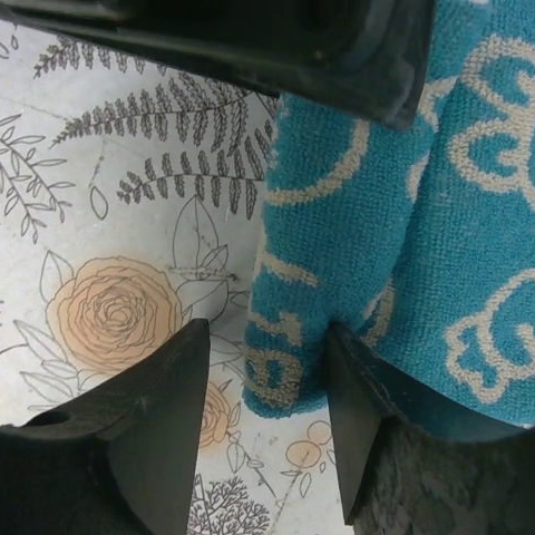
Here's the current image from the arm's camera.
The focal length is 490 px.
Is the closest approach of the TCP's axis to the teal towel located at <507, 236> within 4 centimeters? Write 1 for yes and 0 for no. 0
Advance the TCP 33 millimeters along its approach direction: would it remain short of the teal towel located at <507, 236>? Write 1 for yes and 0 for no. 0
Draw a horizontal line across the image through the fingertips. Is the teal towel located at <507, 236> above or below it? above
